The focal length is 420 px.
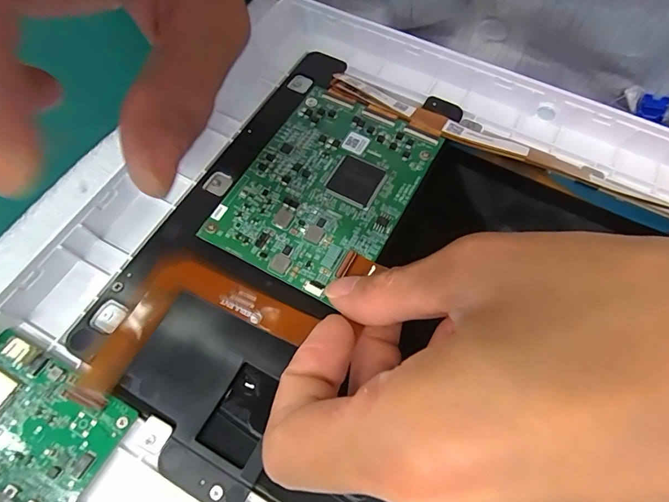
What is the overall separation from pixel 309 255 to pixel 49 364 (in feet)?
0.335

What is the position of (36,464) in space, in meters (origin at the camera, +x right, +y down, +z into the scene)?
(-0.098, 0.071, 0.147)

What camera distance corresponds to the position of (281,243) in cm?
17.2

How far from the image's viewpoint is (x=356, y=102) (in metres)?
0.202

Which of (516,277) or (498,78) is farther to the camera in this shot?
(498,78)

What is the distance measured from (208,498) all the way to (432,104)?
0.189m

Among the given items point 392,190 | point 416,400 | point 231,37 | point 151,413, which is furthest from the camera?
point 392,190

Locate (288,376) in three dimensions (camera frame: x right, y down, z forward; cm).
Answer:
(-1.3, 3.6, 12.0)

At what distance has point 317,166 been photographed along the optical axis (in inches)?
7.38

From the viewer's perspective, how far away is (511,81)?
0.655 ft

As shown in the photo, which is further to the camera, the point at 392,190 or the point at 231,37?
the point at 392,190

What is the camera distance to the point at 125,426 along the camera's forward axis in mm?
151

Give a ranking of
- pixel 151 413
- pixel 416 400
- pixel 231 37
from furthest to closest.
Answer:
1. pixel 151 413
2. pixel 231 37
3. pixel 416 400

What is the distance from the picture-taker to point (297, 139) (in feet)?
0.637

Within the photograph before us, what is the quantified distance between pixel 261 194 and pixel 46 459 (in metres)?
0.119

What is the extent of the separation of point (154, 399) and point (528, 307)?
13.0cm

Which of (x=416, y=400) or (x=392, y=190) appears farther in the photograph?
(x=392, y=190)

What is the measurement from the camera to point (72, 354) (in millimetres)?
163

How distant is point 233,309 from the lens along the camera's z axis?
16.5cm

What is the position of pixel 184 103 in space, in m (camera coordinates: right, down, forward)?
(-0.040, -0.040, 0.116)

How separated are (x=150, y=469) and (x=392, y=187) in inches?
5.42

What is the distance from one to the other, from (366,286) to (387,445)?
63 mm

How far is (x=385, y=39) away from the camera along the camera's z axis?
0.217 m
